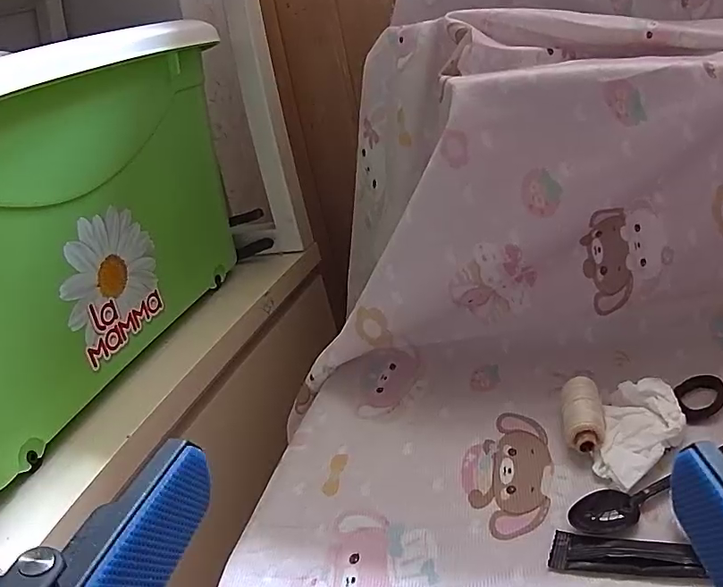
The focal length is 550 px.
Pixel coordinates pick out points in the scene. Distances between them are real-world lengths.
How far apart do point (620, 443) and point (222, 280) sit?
0.450m

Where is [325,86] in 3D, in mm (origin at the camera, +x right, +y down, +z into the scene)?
(-54, -282, 713)

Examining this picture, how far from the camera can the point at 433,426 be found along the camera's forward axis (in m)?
0.346

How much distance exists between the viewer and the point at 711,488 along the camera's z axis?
0.078m

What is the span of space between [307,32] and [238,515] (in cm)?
59.7

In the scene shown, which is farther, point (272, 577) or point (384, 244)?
point (384, 244)

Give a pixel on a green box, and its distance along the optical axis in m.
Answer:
[13, 261], 0.327 m

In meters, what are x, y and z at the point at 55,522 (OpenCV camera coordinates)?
(-0.208, 0.149, 0.302)

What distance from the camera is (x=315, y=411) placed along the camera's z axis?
1.281 ft

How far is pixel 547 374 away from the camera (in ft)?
1.184

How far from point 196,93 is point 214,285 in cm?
20.0

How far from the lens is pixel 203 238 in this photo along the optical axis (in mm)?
549

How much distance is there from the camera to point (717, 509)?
2.93 inches

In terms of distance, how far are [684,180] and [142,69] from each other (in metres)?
0.437

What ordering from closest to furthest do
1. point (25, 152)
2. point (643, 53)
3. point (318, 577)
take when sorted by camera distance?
1. point (318, 577)
2. point (25, 152)
3. point (643, 53)

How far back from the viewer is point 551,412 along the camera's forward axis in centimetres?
32.6

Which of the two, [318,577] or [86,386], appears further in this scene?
[86,386]

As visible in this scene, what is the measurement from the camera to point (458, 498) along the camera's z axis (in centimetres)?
28.4
